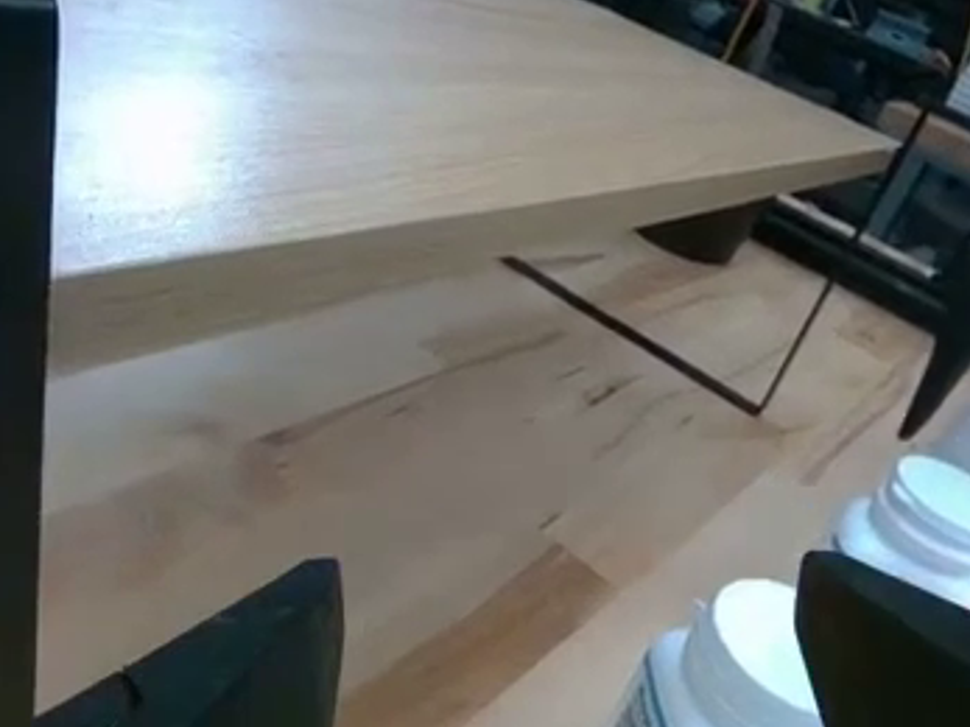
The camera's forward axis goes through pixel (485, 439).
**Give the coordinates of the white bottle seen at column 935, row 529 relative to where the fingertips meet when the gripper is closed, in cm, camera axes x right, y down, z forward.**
(12.3, 0.7, 15.8)

